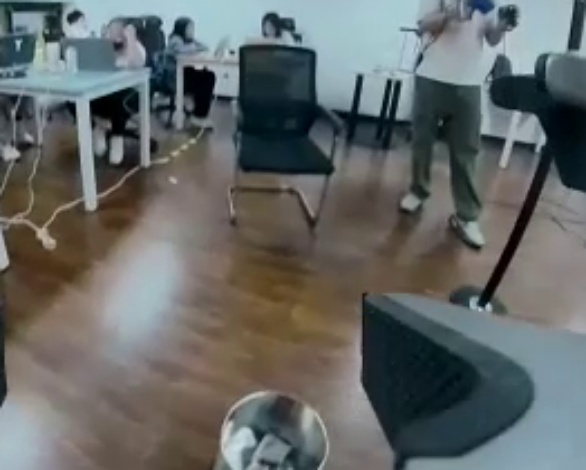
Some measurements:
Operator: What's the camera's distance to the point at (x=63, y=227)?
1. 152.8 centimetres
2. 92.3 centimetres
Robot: 1
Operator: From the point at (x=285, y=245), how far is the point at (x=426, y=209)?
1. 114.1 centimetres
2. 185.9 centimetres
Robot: 1
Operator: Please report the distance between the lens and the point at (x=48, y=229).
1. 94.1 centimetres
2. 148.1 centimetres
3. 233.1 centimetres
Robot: 2
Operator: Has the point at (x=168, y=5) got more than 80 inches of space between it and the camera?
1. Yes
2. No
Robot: 1
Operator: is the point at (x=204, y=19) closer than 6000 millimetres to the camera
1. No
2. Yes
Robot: 2
